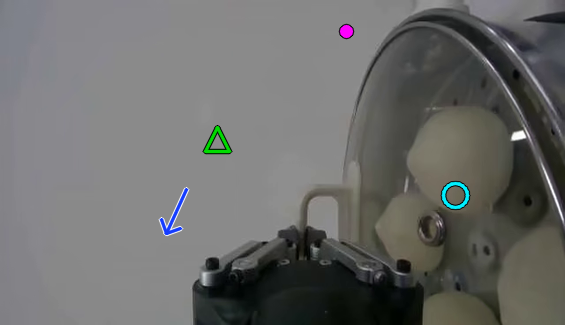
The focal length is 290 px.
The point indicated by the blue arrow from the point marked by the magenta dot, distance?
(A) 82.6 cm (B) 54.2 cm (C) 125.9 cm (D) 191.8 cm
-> (B)
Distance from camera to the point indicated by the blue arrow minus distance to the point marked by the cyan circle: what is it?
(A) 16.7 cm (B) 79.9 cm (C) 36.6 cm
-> (C)
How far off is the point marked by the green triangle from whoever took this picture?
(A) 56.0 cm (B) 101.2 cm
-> (A)
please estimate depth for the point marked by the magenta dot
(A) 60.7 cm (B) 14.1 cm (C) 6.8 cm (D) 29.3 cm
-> (A)
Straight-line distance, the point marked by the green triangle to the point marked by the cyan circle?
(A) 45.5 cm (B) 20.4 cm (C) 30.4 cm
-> (A)
